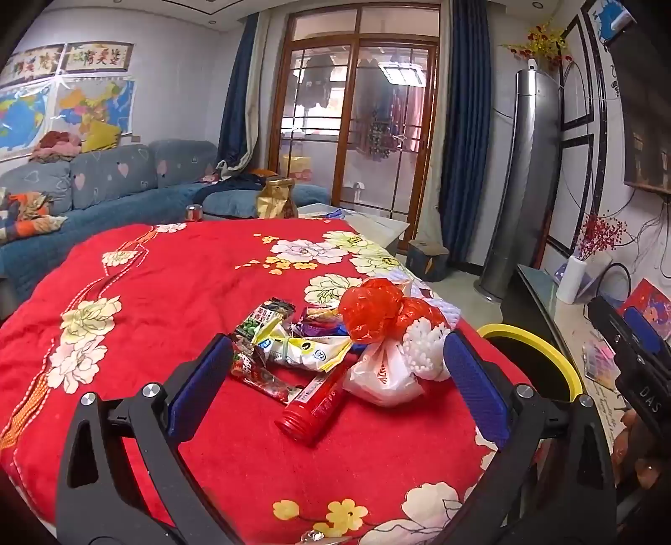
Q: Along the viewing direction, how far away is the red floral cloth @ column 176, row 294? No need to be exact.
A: ~34 cm
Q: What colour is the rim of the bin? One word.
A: Yellow
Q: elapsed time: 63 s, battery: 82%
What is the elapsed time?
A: The elapsed time is 63 s.
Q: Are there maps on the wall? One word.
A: Yes
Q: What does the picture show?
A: A gripper reaches over a table with a floral cloth, holding snack packets, a bottle-like tube and plastic bags, in a living room with a sofa and curtains.
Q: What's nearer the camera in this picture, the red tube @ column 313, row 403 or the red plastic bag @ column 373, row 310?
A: the red tube
